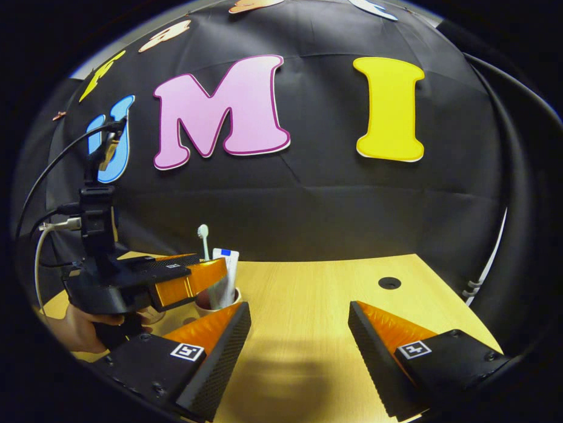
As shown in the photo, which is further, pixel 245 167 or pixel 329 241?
pixel 329 241

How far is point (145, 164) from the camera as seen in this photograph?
0.45m

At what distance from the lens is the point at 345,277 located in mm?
438

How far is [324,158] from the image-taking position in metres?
0.42

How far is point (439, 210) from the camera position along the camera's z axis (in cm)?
40.6

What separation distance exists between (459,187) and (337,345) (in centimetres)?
53.0

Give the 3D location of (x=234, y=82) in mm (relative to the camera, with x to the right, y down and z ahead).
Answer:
(-120, -349, 361)

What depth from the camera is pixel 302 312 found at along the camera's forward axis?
0.32 metres

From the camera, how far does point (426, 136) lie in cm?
34.3

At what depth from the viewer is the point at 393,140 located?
14.43 inches

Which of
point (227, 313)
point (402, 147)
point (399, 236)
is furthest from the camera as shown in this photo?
point (399, 236)

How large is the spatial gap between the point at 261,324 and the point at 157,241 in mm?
529

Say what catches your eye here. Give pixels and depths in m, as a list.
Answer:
- cup (222, 301): 0.270 m

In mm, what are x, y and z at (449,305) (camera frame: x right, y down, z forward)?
(331, 212, 233)

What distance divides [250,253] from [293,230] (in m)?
0.16

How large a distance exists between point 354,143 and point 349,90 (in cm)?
14.8

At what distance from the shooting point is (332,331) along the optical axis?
261 mm

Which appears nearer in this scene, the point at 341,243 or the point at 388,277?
the point at 388,277
